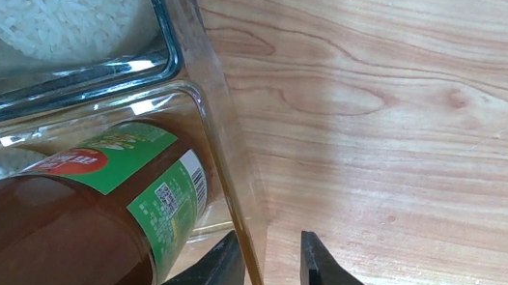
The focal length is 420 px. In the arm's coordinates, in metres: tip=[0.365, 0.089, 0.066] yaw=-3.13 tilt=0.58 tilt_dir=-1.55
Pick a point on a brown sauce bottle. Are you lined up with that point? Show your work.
Brown sauce bottle: at (61, 242)
Going straight down, the gripper lands at: (277, 201)
Offset right in the image ≈ -0.049 m
Offset up in the image ≈ 0.021 m (measured in the arm's xy plane; from this camera angle, the point appears below the landing spot)
Image right, in the arm's axes = (cos(yaw), sin(yaw)) = (cos(-3.13), sin(-3.13)) = (-1.000, -0.012)
Image up, in the arm's axes = (-sin(yaw), cos(yaw)) = (0.012, -1.000)
Move = offset right × image right + offset up × image up = -0.049 × (-1.000, -0.012) + 0.021 × (0.012, -1.000) = (0.049, -0.020) m
New position = tip + move = (0.365, 0.089) + (0.049, -0.020) = (0.414, 0.069) m
Distance to move = √(0.049² + (-0.020)²) = 0.053 m
Lined up (within 0.02 m)? 0.053 ≥ 0.02, so no
